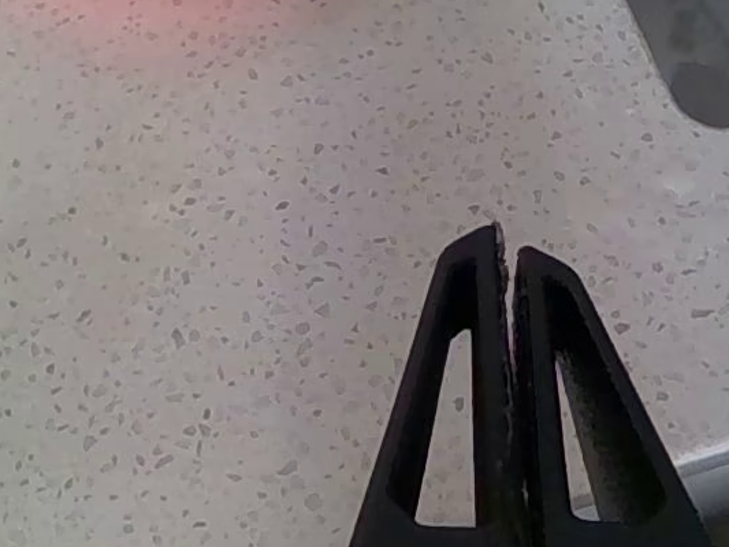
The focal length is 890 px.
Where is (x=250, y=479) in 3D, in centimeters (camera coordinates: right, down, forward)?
(-3.3, 6.0, 25.9)

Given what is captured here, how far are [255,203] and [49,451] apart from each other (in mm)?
99

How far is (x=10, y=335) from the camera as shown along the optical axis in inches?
11.02

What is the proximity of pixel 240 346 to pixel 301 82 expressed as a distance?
3.79 inches

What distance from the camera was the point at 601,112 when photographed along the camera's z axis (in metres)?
0.299

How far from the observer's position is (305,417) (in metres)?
0.264

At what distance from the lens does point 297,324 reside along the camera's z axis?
27.6 centimetres

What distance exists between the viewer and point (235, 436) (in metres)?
0.264

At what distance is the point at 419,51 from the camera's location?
0.313 metres

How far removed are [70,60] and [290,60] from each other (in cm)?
7.7

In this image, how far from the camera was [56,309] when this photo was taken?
0.282 meters

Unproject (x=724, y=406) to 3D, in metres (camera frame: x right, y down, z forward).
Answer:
(0.107, 0.040, 0.257)

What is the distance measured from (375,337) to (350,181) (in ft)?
0.179

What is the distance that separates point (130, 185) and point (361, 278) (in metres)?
0.084

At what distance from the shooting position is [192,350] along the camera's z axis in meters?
0.275

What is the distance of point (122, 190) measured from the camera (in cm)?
29.7

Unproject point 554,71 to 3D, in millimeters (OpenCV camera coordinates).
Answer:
(66, -70, 307)
